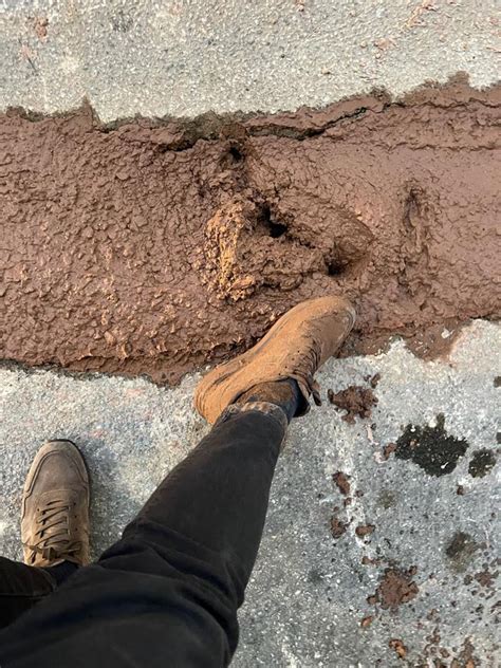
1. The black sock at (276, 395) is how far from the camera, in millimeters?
About 1098 mm from the camera.
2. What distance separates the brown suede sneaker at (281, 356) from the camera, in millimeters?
1144 mm.
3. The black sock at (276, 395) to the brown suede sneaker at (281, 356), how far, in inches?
Close to 2.8 in.
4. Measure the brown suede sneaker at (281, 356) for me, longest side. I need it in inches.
Somewhere around 10.8 in.
